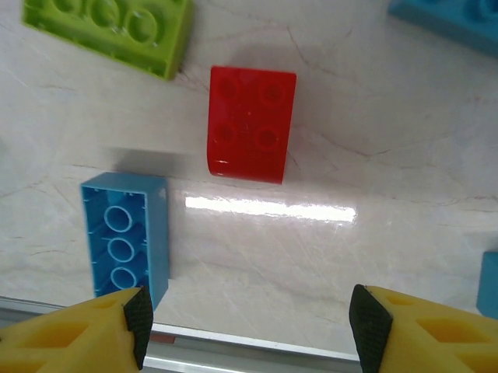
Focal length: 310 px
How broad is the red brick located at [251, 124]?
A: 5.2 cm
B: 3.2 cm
B: 3.2 cm
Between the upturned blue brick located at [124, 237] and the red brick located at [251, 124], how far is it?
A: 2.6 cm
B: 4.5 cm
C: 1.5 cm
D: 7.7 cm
D: 7.7 cm
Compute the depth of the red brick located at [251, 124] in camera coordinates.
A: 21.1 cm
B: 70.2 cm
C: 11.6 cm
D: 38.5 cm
C: 11.6 cm
